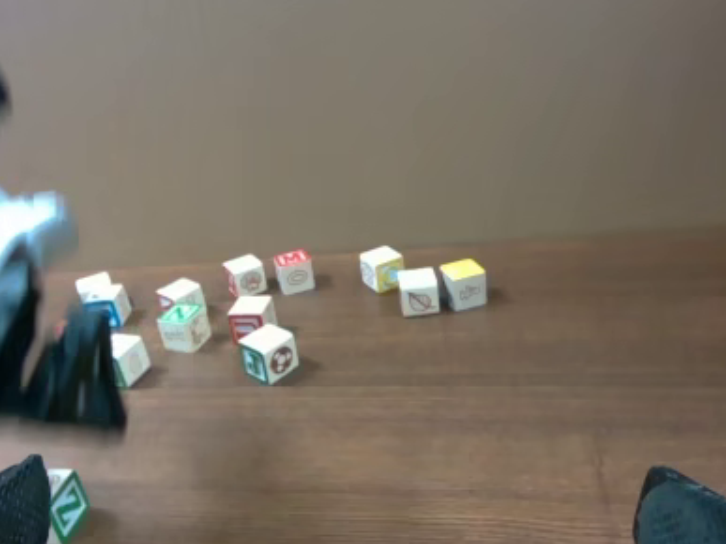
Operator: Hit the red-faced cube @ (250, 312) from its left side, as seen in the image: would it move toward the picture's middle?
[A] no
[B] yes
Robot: B
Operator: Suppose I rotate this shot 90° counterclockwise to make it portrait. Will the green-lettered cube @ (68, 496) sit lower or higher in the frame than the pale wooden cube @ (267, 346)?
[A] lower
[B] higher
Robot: A
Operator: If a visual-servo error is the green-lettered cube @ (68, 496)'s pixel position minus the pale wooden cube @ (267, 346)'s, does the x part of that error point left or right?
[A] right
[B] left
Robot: B
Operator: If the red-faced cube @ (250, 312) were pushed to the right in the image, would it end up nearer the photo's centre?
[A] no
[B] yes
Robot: B
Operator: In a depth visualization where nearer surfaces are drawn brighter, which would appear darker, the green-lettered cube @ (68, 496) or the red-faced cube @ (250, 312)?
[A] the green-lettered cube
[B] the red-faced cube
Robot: B
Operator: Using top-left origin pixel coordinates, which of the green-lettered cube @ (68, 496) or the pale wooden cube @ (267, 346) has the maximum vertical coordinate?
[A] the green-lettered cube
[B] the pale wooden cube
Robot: A
